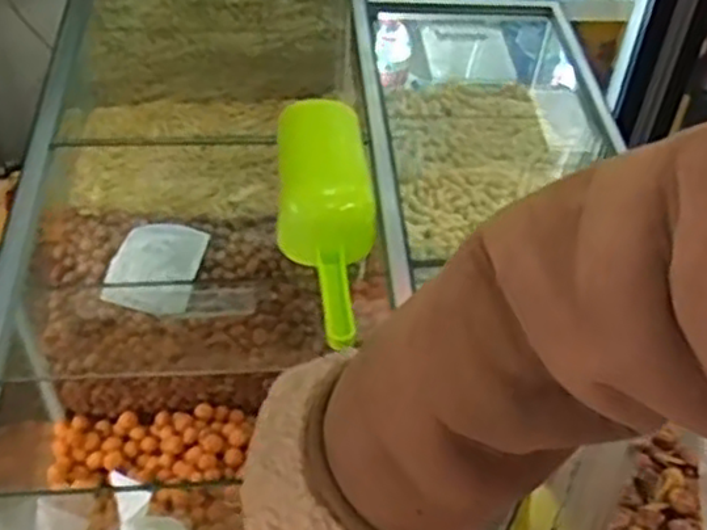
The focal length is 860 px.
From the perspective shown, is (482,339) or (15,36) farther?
(15,36)

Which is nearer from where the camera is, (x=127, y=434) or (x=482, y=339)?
(x=482, y=339)

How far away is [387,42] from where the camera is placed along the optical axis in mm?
1625

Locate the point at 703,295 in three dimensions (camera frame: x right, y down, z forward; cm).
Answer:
(11.0, 1.0, 26.4)

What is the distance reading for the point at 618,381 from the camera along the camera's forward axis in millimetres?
289

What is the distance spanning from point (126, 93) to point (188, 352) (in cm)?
30.0

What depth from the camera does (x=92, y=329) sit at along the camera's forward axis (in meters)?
0.730

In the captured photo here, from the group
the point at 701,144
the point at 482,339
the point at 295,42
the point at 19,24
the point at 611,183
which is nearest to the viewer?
the point at 701,144

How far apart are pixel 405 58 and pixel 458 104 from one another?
17.88 inches

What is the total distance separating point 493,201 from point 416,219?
10.2cm

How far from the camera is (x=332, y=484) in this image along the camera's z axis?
0.391 metres

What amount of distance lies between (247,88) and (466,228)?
310mm

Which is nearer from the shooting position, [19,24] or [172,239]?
[172,239]

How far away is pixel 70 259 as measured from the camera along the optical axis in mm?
750

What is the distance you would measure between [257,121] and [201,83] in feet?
0.224

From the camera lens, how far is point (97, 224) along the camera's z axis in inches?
30.43

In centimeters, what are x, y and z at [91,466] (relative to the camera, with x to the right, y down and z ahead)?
(-22.1, 17.0, 73.2)

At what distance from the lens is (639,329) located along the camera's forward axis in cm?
28.0

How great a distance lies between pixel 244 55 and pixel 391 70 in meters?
0.800

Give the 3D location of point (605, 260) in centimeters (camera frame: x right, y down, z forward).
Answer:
(8.5, -0.2, 28.6)

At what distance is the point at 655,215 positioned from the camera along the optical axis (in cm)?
27.6

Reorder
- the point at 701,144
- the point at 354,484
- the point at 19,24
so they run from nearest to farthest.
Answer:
the point at 701,144
the point at 354,484
the point at 19,24

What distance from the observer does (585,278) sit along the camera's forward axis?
11.44 inches
